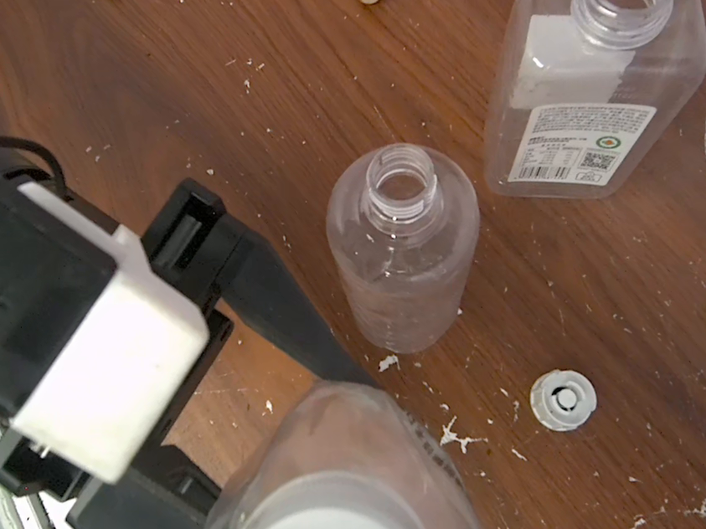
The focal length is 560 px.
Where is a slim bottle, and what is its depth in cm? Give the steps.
Location: (404, 208)
Edges: (327, 230), (470, 264)
Size in pixels = √((470 − 327)² + (264 − 230)²) = 147 px
Actual size ≈ 6.7 cm
Distance from the camera = focal length × actual size / size in pixels = 560 × 6.7 / 147 = 25.5 cm
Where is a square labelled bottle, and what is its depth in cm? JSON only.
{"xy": [605, 50], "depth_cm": 26.7}
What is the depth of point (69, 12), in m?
0.501
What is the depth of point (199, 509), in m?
0.163
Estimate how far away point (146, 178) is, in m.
0.438
